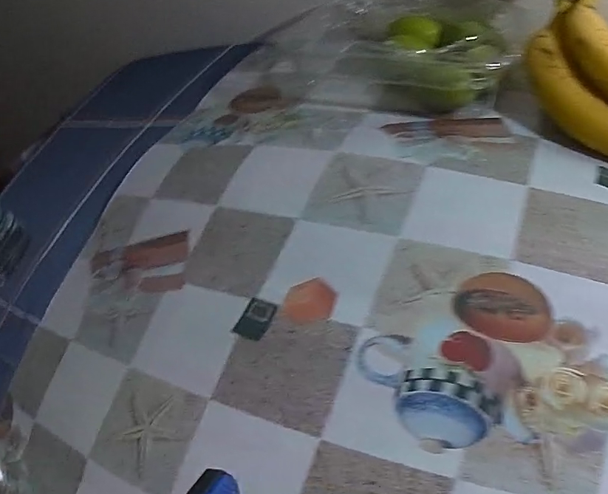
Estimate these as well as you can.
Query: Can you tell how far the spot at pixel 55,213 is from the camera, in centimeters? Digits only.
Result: 40.1
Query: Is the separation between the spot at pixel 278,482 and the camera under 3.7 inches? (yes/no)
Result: No
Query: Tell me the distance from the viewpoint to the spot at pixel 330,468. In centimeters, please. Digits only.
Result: 19.0
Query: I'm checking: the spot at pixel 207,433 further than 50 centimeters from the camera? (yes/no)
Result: No
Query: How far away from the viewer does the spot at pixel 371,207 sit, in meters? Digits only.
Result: 0.282
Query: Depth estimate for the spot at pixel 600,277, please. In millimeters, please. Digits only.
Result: 210
